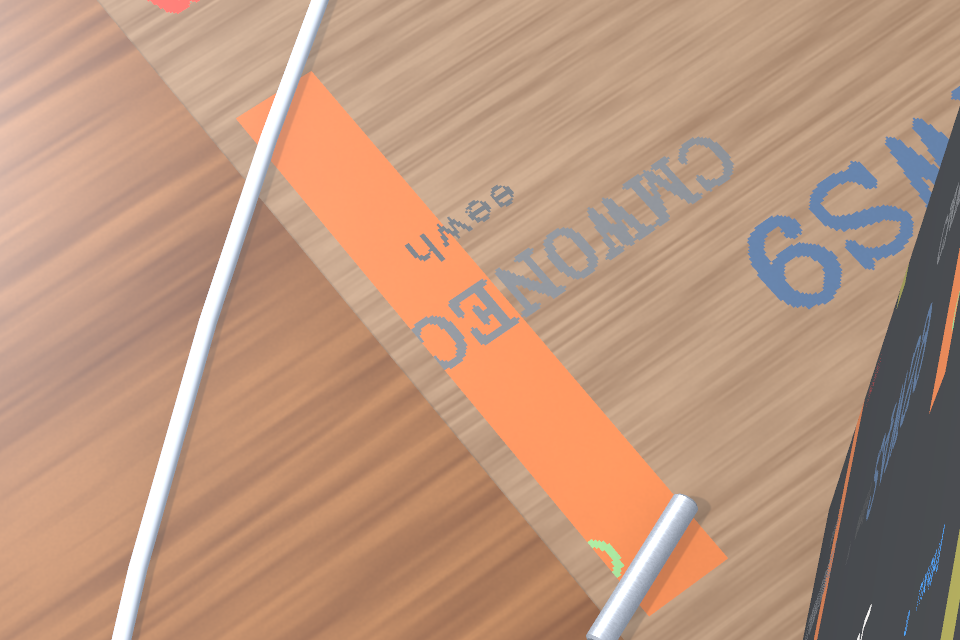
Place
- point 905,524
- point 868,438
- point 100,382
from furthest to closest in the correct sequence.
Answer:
point 100,382
point 868,438
point 905,524

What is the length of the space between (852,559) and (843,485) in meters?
0.08

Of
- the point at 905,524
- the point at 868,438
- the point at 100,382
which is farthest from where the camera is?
the point at 100,382

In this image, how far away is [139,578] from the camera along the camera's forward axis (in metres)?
0.46

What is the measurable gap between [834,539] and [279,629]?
108 millimetres

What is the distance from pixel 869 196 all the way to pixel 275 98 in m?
0.12

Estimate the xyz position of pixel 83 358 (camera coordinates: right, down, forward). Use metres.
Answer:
(-0.079, 0.008, 0.483)

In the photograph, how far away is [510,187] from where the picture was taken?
0.50m

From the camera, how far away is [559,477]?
1.547 ft

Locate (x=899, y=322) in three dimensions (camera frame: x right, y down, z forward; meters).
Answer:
(0.063, 0.000, 0.366)

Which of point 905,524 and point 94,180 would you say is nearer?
point 905,524

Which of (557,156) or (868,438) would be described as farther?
(557,156)

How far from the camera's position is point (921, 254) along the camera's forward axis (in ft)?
1.14

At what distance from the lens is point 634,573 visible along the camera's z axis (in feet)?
1.50

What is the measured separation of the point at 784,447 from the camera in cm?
47.4

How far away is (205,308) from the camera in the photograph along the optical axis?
1.588 ft

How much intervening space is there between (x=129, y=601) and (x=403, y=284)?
8.6 centimetres

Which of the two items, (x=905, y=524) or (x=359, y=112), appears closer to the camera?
(x=905, y=524)

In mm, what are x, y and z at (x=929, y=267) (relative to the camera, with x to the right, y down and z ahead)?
(60, -7, 323)

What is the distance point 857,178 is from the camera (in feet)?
1.64

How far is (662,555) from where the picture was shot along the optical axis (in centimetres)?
45.8

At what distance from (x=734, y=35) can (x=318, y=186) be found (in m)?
0.10

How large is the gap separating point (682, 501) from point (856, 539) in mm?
111
